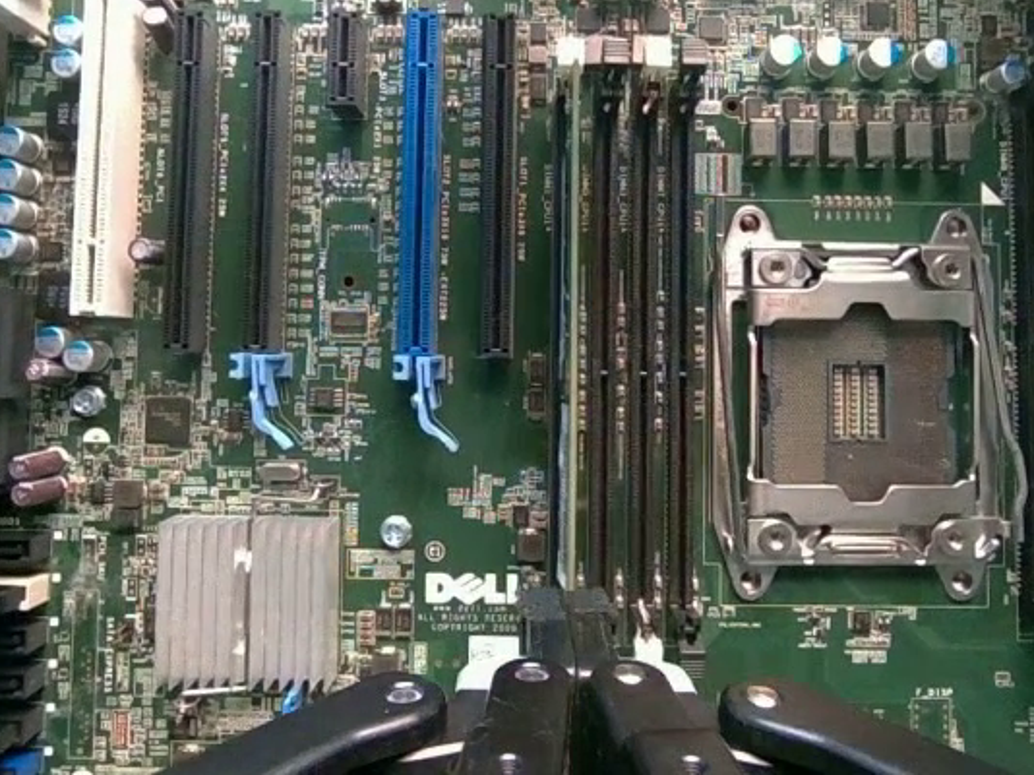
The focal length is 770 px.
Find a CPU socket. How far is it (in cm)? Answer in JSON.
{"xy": [854, 460], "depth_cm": 19.9}
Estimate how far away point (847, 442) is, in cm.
19.9
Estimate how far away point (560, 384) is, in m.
0.193
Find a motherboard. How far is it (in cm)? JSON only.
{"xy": [485, 243], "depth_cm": 19.7}
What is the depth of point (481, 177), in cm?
20.0
